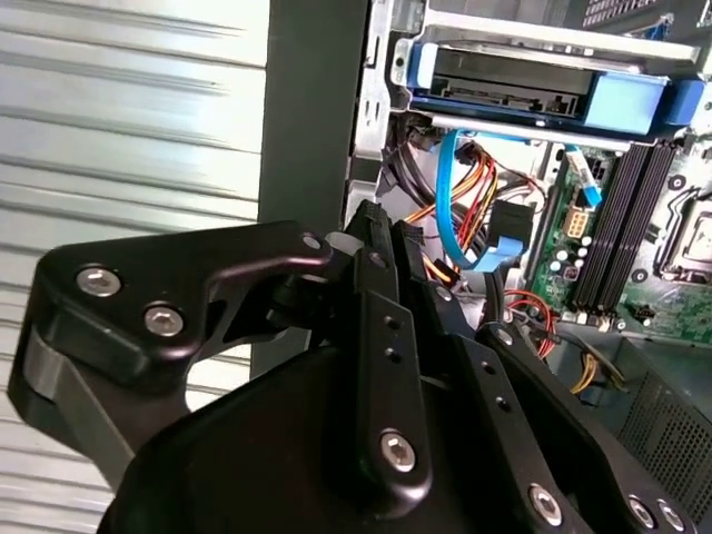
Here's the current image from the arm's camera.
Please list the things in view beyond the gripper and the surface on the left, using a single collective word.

Electronics

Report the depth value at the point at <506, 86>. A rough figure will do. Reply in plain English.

18 cm, roughly.

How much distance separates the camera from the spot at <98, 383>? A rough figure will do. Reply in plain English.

I'd estimate 7 cm.

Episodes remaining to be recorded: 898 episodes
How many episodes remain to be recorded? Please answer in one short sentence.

There are 898 episodes remaining to be recorded.

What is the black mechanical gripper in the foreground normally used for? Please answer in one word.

Grasping

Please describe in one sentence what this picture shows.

A black robotic gripper is positioned above an open computer case containing a green circuit board and coloured cables, beside a ribbed metallic surface.

